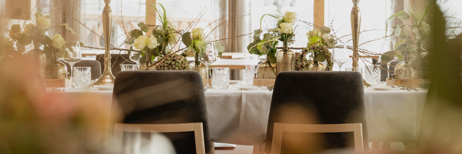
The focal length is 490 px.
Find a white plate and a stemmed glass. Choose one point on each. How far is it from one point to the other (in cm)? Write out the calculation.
White plate: at (251, 88), depth ≈ 246.9 cm
Stemmed glass: at (208, 58), depth ≈ 269.3 cm
Difference across the image ≈ 27.2 cm
Depth difference = 269.3 - 246.9 = 22.4 cm
Total distance = √(difference across the image² + depth difference²) = √(27.2² + 22.4²) = 35.2 cm
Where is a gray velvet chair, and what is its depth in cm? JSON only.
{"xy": [87, 64], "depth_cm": 373.5}
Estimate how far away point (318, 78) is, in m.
2.039
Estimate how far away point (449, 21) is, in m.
0.838
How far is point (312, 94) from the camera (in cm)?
205.0
